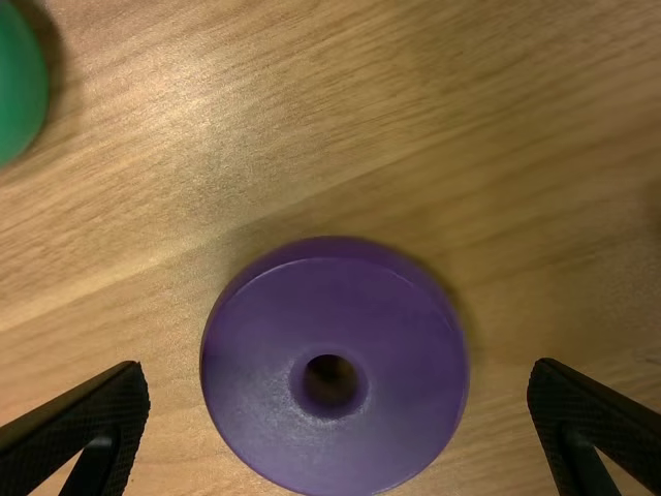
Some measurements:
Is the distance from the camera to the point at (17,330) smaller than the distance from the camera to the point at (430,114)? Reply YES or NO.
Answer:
NO.
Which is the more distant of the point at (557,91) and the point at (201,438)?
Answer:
The point at (201,438).
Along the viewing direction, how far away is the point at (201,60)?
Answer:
About 11.6 cm.
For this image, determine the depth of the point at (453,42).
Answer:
About 11.0 cm.
